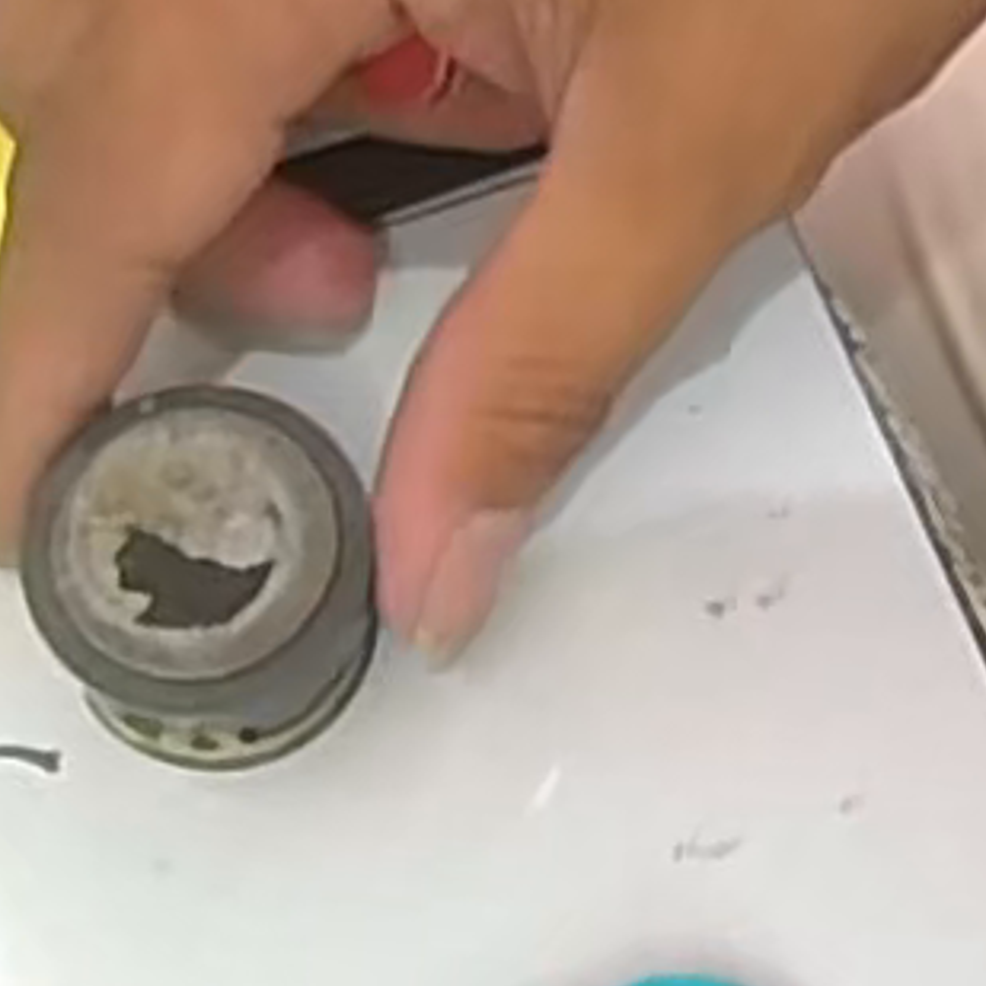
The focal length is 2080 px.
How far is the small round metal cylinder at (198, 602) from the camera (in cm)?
24.0
